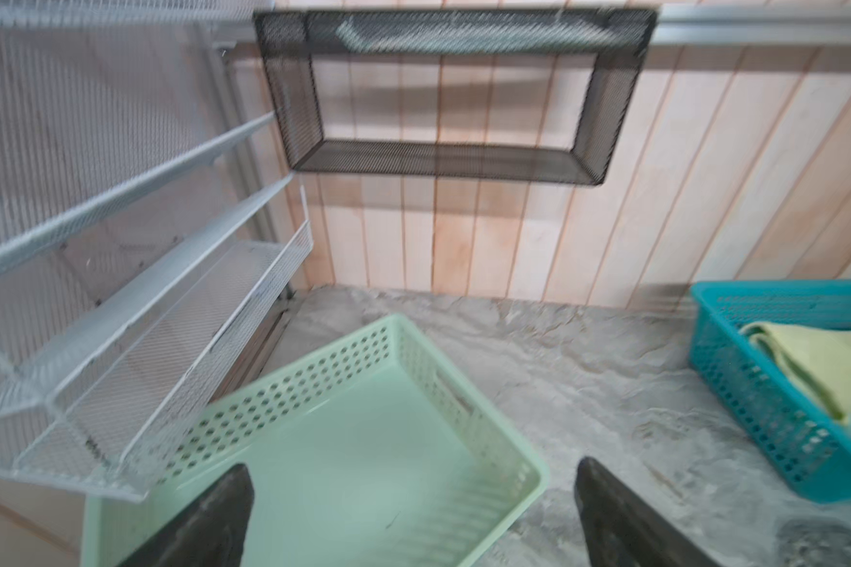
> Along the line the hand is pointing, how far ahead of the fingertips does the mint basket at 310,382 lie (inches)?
about 10.0in
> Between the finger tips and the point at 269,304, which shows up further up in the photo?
the point at 269,304
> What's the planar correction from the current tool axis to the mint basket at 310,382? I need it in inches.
4.9in to the left, then 7.3in down
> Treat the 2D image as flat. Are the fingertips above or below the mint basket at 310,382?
below
